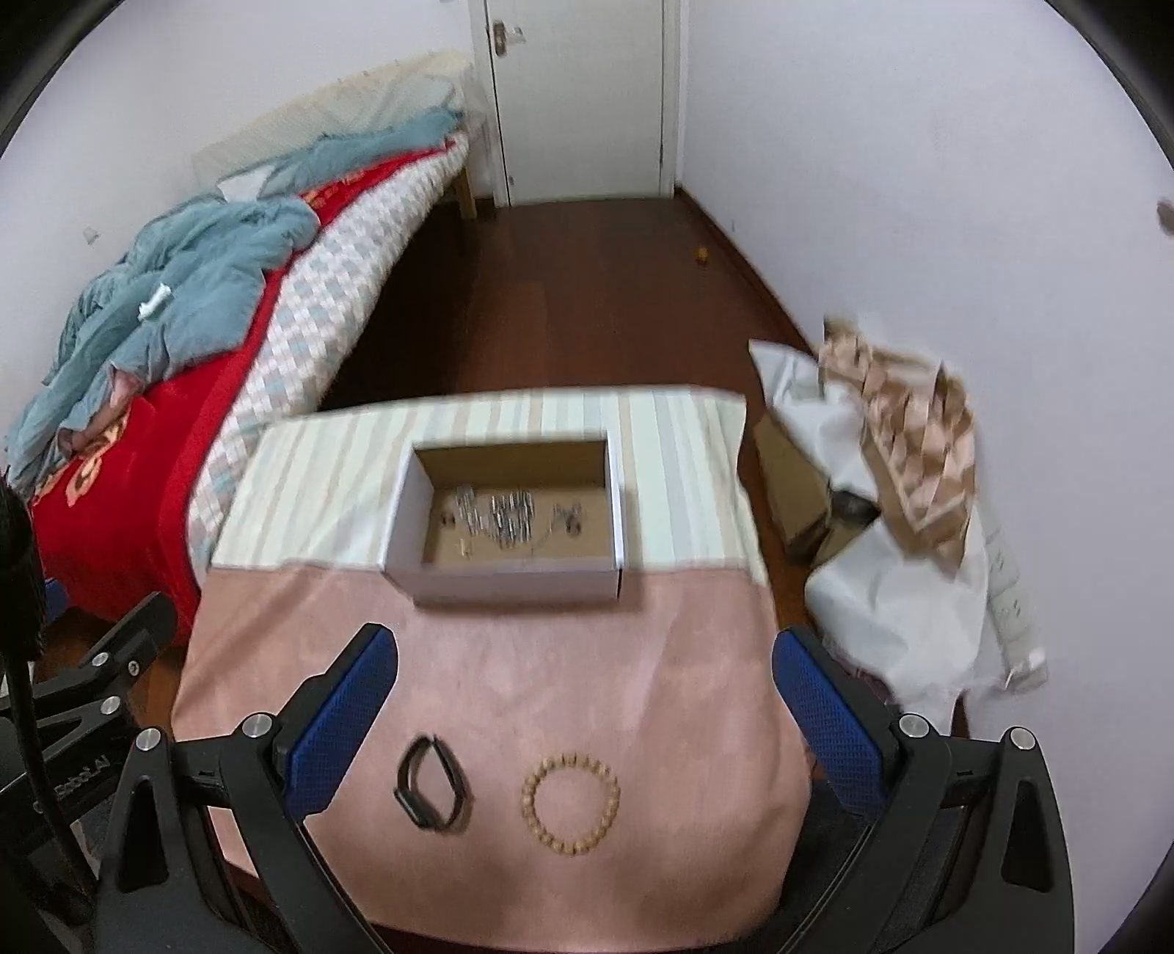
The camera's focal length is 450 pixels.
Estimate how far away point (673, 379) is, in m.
1.17
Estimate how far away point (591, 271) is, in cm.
151.3
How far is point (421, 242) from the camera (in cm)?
178.4
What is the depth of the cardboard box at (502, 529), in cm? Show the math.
True size ~ 13.9 cm
Opposite edges: (498, 442), (506, 603)
Size in pixels = sqrt((506 - 498)**2 + (603 - 442)**2) = 161 px
Distance = focal length * true size / size in pixels = 450 * 13.9 / 161 = 38.9 cm
